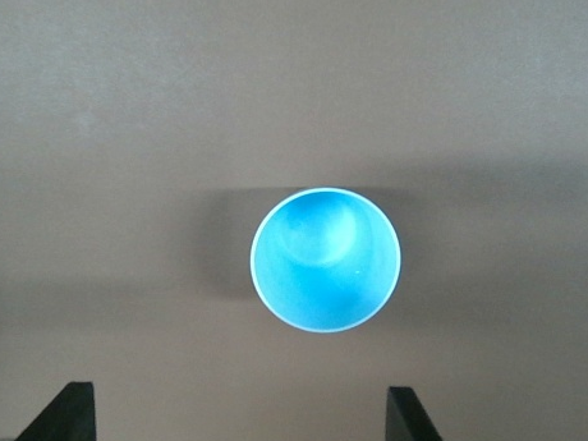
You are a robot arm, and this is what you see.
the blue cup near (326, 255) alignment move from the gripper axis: right by 1.8 inches, up by 1.0 inches
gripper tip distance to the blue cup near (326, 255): 7.3 inches
